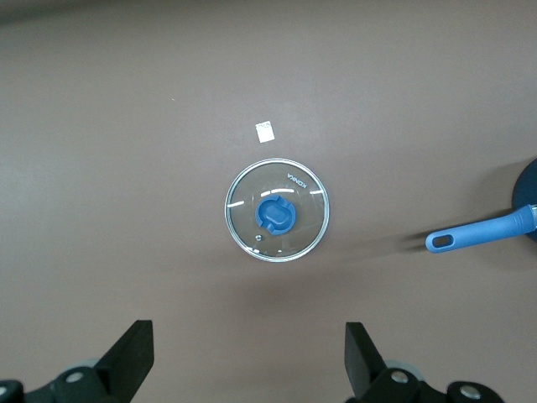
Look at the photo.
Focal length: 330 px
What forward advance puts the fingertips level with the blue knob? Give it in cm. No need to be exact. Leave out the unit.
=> 33
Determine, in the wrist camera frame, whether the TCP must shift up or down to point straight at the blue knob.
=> up
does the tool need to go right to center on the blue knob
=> Yes
